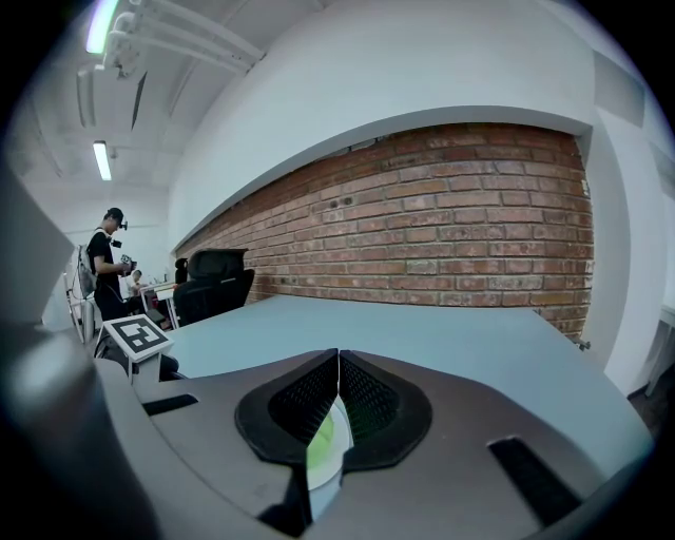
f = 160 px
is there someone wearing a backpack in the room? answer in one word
yes
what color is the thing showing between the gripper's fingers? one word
green
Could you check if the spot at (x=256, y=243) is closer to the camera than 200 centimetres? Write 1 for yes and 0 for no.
1
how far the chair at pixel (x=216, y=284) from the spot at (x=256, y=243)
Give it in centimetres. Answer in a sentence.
The direct distance between the chair at pixel (x=216, y=284) and the spot at (x=256, y=243) works out to 40.2 centimetres.
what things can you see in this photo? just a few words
brick wall, table, black chair, person, square marker, ceiling lights
